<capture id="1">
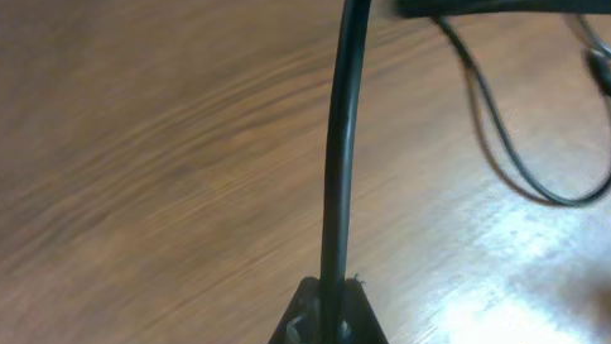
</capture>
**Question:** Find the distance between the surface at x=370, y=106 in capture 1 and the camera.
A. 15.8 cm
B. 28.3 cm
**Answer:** B

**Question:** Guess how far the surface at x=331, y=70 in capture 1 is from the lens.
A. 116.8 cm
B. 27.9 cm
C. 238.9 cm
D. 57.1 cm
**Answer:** B

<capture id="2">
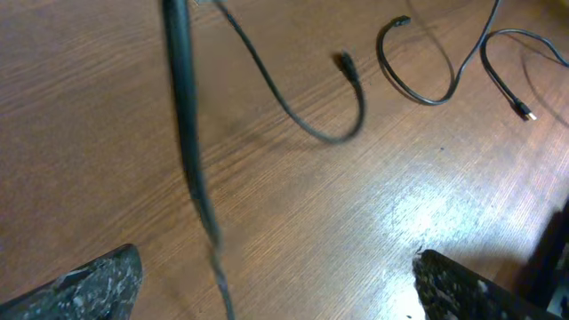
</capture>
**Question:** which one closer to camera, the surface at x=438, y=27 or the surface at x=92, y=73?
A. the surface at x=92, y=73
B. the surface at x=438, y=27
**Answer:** A

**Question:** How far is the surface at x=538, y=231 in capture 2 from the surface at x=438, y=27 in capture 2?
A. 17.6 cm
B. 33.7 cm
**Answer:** B

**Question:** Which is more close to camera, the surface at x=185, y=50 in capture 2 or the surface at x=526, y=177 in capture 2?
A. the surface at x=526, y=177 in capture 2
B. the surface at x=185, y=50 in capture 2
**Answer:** B

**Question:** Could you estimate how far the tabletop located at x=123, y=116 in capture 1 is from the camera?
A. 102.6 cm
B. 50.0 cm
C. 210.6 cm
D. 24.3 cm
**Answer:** D

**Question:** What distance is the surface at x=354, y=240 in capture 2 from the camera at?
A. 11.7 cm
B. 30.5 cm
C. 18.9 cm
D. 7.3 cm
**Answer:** B

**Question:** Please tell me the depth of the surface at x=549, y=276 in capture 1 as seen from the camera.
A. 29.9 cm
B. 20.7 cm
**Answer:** A

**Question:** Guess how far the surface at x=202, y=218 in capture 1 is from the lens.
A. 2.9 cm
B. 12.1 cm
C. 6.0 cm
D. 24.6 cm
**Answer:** D

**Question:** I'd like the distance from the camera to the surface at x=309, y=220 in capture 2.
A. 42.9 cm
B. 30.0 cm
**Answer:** B

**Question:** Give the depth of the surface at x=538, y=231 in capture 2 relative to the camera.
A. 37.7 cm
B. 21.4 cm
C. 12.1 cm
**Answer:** A

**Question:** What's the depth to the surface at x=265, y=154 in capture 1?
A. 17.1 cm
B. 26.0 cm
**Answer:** B

